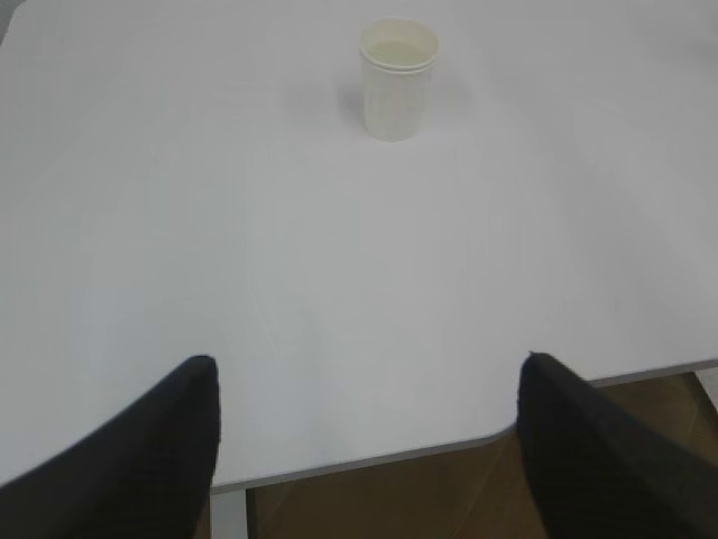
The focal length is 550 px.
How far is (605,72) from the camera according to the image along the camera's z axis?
0.58m

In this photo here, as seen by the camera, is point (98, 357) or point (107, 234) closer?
point (98, 357)

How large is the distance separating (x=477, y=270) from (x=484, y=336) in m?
0.06

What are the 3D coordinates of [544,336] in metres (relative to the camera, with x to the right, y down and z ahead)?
(0.131, 0.060, 0.390)

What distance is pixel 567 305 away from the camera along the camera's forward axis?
1.332 feet

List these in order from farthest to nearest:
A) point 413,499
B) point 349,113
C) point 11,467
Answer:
point 413,499
point 349,113
point 11,467

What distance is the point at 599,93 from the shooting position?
56.2 cm

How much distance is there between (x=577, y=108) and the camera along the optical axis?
1.793 feet

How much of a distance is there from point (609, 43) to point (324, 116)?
1.102 feet

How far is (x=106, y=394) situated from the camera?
1.187 feet

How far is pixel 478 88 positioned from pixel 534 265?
22.5cm

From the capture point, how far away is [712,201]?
0.47 m

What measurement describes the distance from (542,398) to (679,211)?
16.87 inches

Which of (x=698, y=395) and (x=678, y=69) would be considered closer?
(x=678, y=69)

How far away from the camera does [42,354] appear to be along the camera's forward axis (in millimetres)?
380

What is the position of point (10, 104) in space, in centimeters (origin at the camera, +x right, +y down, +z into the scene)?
(-34.1, -14.3, 54.5)

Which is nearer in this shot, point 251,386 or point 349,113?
point 251,386

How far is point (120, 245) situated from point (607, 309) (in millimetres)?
373

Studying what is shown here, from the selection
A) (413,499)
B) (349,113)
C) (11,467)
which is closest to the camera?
(11,467)

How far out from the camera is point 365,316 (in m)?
0.40

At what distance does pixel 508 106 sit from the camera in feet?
1.80

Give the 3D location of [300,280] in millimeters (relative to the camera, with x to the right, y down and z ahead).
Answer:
(-45, 22, 419)

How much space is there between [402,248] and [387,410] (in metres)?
0.13
